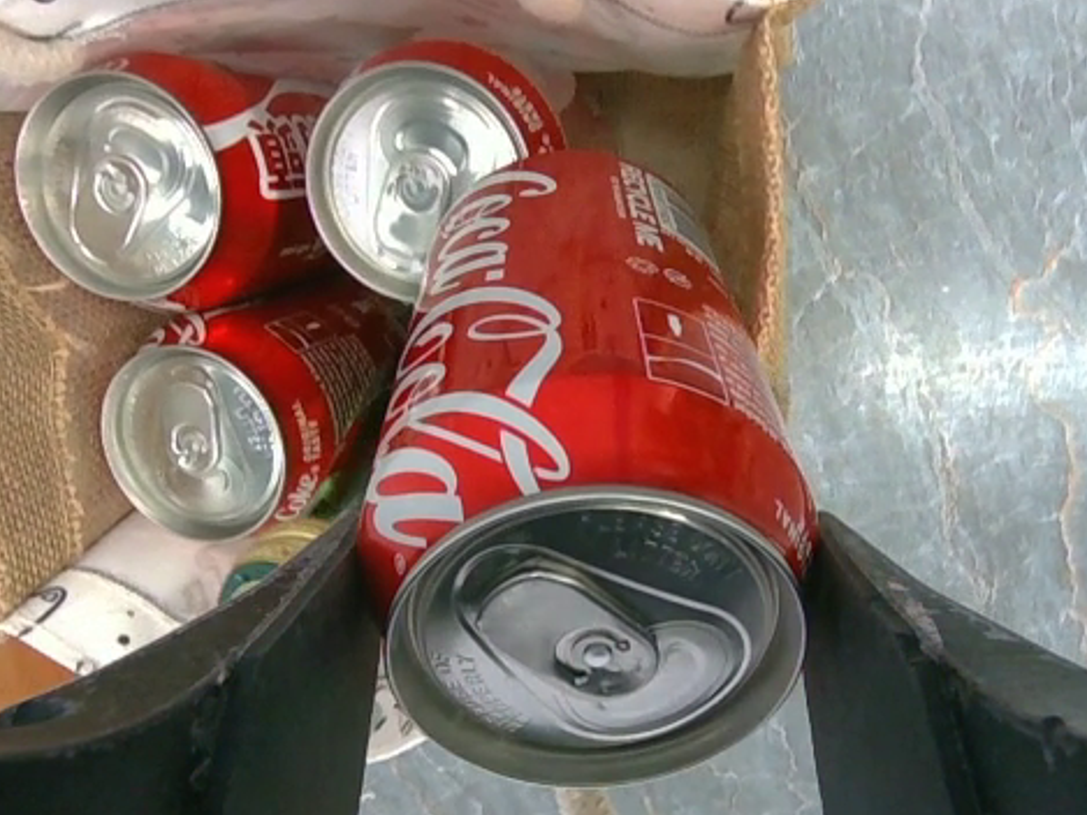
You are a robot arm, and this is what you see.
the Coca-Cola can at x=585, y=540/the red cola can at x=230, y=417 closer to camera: The Coca-Cola can
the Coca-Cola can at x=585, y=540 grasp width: 0.06 m
